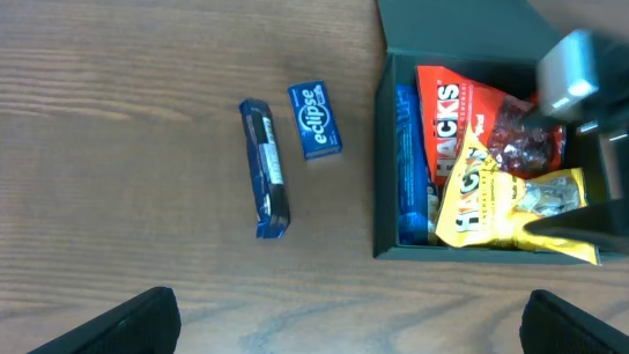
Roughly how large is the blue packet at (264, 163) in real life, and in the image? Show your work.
Physical size ≈ 13.9 cm
Opposite edges: (256, 100), (275, 237)
Size in the image = √((275 − 256)² + (237 − 100)²) = 138 px
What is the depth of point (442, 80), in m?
0.35
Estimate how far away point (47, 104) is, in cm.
37.8
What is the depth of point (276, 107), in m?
0.40
